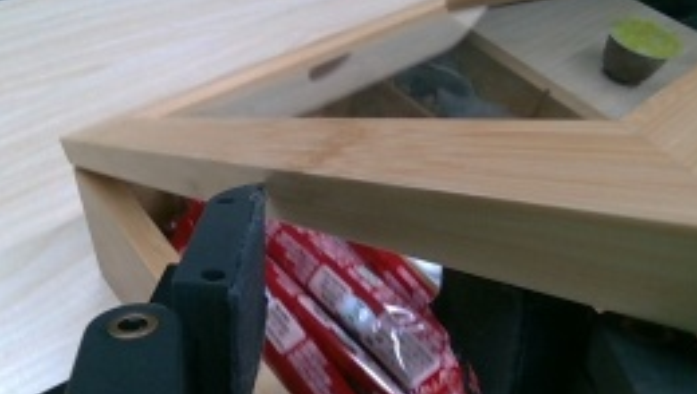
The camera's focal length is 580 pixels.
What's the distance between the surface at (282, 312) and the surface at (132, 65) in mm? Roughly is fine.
265 millimetres.

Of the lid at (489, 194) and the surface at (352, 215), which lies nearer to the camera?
The lid at (489, 194).

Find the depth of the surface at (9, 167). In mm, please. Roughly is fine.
313 millimetres.

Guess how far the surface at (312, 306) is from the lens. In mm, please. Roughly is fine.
201 millimetres.

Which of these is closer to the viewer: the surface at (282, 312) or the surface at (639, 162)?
The surface at (639, 162).

